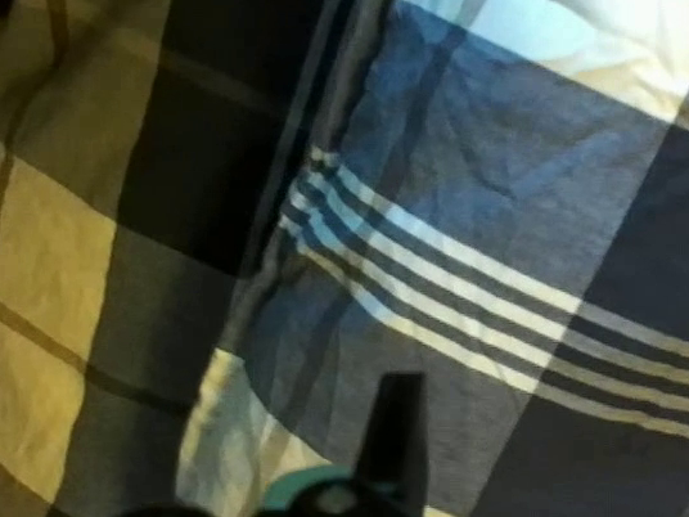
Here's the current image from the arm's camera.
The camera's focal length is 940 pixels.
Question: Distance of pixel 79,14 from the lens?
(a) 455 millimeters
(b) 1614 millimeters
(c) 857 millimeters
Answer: a

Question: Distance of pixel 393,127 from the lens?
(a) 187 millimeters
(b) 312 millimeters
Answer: b

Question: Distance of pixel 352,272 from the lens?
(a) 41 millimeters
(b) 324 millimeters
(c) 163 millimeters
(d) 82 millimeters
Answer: b

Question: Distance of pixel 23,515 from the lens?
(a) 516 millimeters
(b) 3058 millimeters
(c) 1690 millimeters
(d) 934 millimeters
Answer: a

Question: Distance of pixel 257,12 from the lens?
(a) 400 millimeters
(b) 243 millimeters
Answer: a

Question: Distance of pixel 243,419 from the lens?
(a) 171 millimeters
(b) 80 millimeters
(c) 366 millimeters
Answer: c

